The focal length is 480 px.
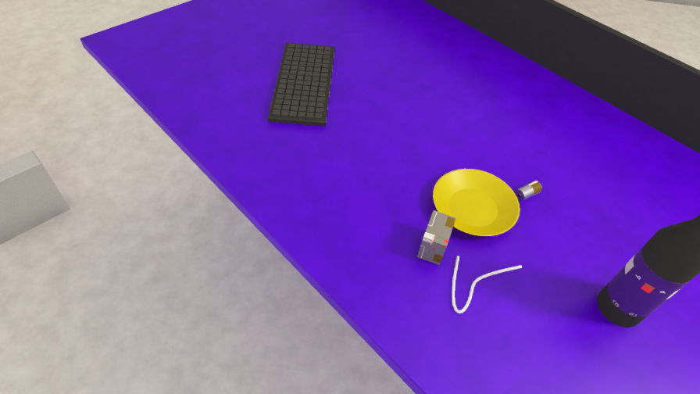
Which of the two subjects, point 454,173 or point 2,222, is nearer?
point 454,173

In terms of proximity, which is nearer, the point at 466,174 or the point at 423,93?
the point at 466,174

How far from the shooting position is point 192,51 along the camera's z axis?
1234 millimetres

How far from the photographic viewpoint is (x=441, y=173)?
1015mm

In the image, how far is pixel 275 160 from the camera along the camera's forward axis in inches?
39.70

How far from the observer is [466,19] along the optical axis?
1.40 metres

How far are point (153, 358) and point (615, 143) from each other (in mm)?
1522

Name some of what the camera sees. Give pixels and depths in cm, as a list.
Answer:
- box [436, 237]: 83.1 cm
- plate [476, 202]: 96.5 cm
- keyboard [303, 85]: 114.7 cm

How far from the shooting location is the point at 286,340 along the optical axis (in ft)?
5.52

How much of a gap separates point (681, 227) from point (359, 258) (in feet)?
1.61

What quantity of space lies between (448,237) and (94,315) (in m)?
1.42

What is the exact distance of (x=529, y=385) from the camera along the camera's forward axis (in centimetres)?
74.0

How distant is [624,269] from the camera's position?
771 mm

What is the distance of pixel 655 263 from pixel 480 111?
1.842 feet

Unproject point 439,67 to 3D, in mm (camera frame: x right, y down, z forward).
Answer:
(234, -339, 1258)

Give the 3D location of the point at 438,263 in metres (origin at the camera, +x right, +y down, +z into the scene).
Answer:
(0.160, 0.119, 0.864)

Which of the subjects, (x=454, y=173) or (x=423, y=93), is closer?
(x=454, y=173)

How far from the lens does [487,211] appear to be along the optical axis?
95.1 cm
